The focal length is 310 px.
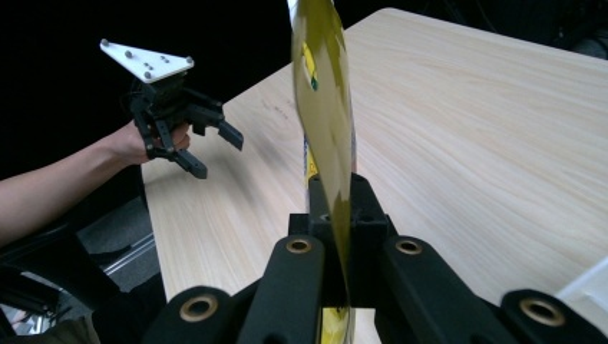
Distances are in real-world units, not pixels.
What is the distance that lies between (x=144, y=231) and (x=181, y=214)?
112.3 cm

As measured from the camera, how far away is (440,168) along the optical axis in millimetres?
357

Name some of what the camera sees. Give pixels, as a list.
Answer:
- pouch (326, 121)

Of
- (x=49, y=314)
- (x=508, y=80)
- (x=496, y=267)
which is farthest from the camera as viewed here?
(x=49, y=314)

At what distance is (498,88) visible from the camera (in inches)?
16.04

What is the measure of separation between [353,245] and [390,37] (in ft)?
1.921

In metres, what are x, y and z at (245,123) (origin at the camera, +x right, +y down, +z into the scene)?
(-0.102, -0.085, 0.552)

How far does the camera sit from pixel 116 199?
1334 millimetres

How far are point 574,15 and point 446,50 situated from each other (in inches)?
46.92

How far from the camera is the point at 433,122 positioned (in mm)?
406

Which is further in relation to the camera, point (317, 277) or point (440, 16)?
point (440, 16)

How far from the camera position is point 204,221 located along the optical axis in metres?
0.429

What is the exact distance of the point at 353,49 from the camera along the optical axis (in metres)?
0.595

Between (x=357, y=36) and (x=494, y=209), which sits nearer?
(x=494, y=209)

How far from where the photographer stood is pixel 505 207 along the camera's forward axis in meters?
0.303

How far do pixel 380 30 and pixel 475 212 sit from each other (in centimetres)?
43.4

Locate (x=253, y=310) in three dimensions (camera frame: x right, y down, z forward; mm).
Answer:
(-8, 23, 52)

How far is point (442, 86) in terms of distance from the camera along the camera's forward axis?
1.458 feet
